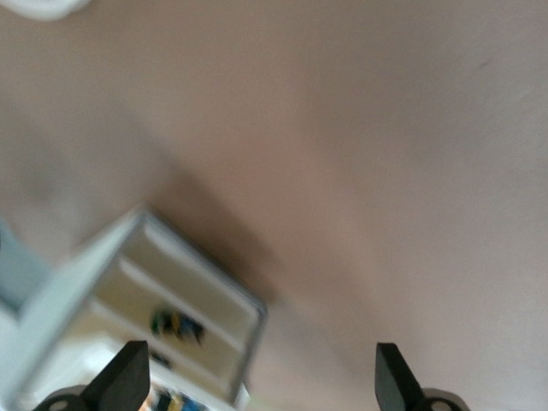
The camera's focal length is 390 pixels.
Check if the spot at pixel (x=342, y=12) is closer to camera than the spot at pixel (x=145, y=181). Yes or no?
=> Yes
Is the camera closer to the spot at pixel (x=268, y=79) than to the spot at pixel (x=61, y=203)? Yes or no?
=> Yes
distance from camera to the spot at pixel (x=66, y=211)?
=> Around 66.6 centimetres
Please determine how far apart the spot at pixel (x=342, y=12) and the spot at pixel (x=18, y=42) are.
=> Around 35.9 centimetres
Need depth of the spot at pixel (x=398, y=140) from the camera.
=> Around 36.0 centimetres
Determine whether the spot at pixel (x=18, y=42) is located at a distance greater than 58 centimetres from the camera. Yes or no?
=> No
